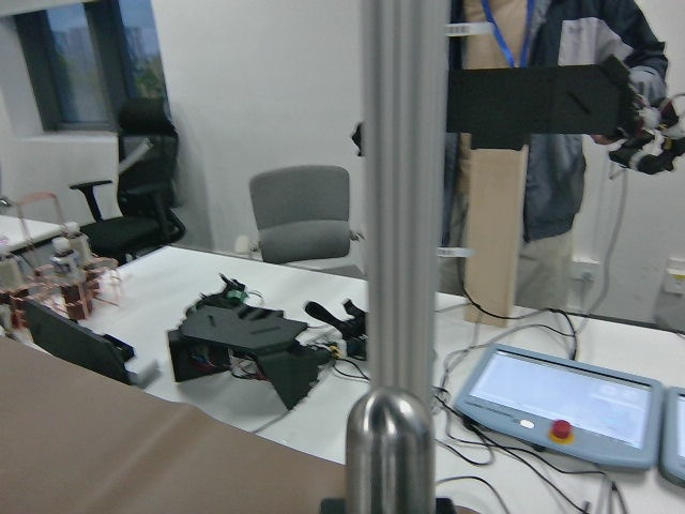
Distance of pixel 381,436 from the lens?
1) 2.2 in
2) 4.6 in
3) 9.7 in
2
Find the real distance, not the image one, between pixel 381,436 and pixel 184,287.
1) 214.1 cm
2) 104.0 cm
2
